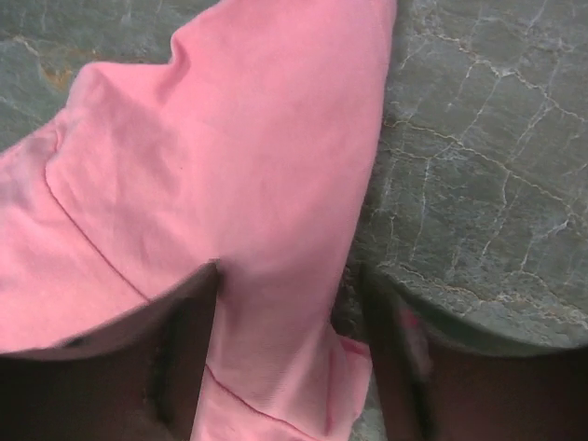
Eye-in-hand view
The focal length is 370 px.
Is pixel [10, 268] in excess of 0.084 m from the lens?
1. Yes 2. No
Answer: 1
